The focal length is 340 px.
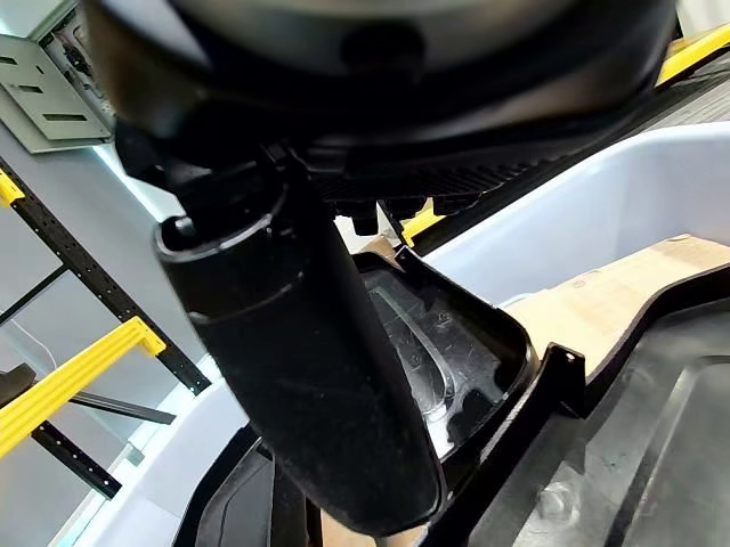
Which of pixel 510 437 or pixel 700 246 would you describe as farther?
pixel 700 246

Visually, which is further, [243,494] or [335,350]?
[243,494]

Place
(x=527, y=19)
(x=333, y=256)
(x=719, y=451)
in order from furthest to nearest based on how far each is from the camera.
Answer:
(x=719, y=451) → (x=333, y=256) → (x=527, y=19)

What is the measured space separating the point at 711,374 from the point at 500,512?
112 millimetres

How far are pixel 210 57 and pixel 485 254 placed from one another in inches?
13.78

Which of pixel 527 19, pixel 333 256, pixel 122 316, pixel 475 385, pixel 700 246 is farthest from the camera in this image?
pixel 122 316

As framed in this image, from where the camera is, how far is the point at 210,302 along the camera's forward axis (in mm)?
62

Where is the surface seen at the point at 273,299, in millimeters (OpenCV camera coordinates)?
(-16, 3, 62)

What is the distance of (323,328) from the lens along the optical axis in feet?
0.218

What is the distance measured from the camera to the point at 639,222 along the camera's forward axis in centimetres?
30.9

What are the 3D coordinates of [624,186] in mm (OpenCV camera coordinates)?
(231, -87, 307)

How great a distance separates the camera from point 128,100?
0.052 meters

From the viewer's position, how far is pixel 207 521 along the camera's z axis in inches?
12.39

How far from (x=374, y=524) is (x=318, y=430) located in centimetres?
3.5

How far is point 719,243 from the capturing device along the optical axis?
24.7 cm

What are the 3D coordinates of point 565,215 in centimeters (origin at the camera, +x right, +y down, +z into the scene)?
(19.7, -6.7, 33.8)

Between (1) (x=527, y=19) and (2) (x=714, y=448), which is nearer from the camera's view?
(1) (x=527, y=19)

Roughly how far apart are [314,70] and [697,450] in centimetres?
18.4

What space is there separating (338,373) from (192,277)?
33 mm

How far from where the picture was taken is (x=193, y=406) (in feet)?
1.339

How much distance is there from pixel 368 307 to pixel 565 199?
0.333 metres

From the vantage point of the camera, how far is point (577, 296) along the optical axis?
0.315 metres

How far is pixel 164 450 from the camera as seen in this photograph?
35.7 cm
